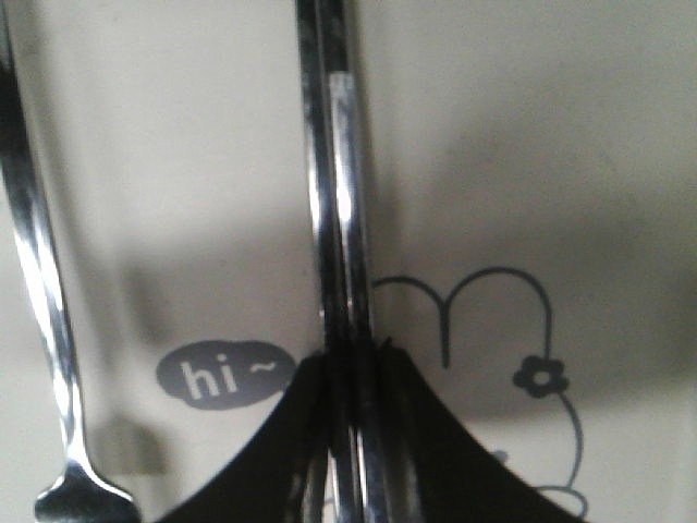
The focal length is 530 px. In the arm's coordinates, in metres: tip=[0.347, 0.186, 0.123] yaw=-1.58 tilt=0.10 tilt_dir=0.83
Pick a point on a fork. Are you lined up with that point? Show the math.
Fork: pixel (81, 498)
Spot straight below the gripper: (358, 396)
Offset right in the picture ≈ -0.061 m
Offset up in the picture ≈ -0.020 m
Picture right, in the arm's axes = (cos(yaw), sin(yaw)) = (cos(-1.58), sin(-1.58)) = (-0.009, -1.000)
Picture up, in the arm's axes = (-sin(yaw), cos(yaw)) = (1.000, -0.009)
Move = offset right * picture right + offset up * picture up = -0.061 * (-0.009, -1.000) + (-0.020) * (1.000, -0.009) = (-0.019, 0.061) m
Target = tip + move = (0.347, 0.186) + (-0.019, 0.061) = (0.328, 0.247) m
Distance to move = sqrt((-0.019)^2 + 0.061^2) = 0.064 m
Lined up (within 0.02 m)? 0.064 >= 0.02, so no
